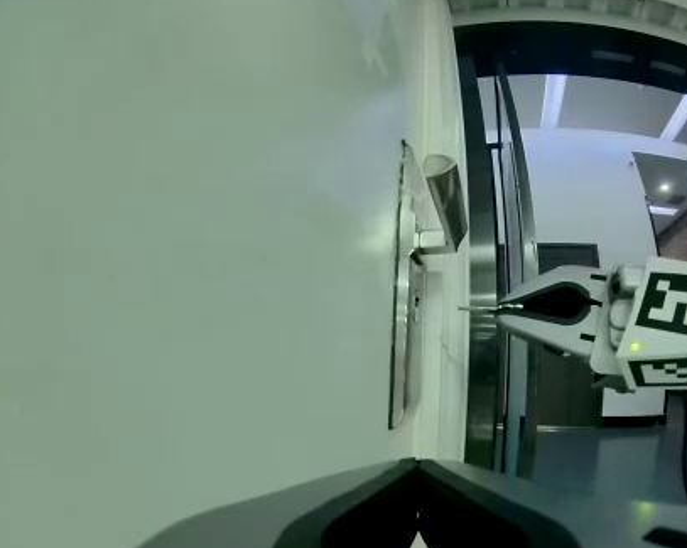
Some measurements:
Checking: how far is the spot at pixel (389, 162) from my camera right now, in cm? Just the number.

26.7

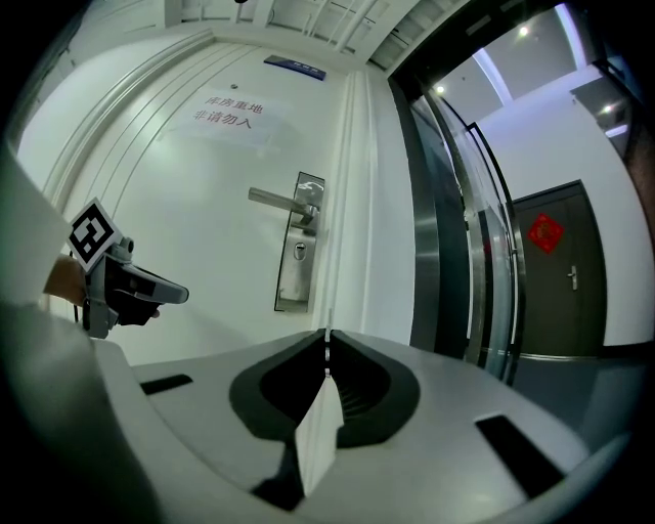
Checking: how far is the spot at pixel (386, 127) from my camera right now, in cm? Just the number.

50.1

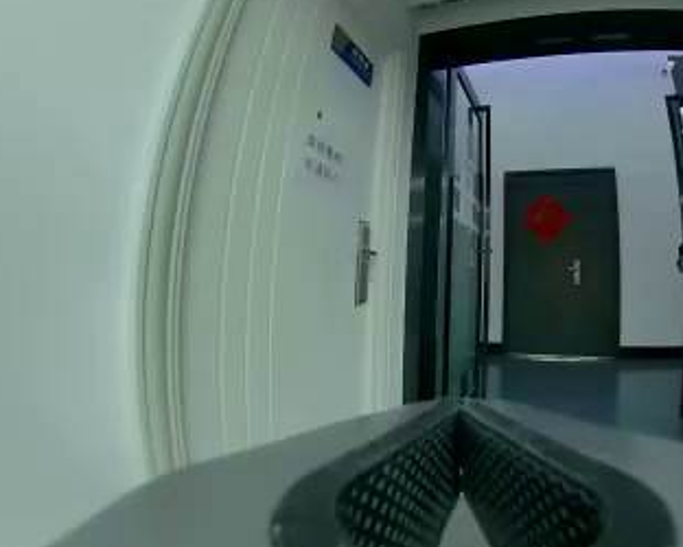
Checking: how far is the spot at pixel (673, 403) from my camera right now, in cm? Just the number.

157.2

